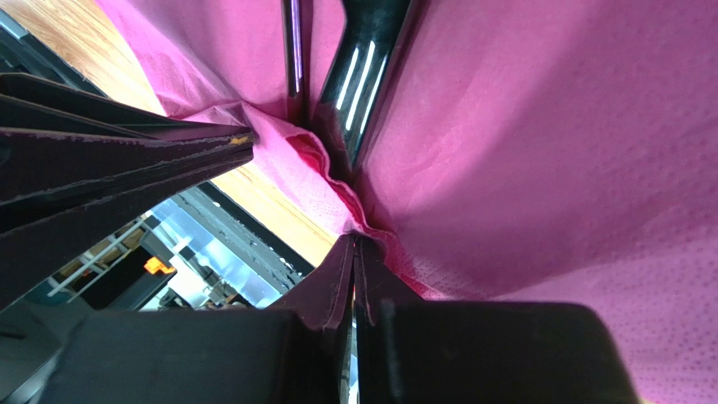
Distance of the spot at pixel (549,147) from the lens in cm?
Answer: 6.4
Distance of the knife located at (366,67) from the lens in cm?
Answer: 7.8
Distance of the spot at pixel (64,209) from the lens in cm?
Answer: 8.8
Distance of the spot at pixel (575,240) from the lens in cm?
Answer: 7.5
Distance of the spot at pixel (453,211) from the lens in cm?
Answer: 9.3
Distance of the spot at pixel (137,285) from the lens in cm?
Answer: 358.5
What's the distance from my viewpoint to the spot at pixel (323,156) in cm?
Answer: 10.8
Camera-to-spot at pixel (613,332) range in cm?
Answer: 8.6
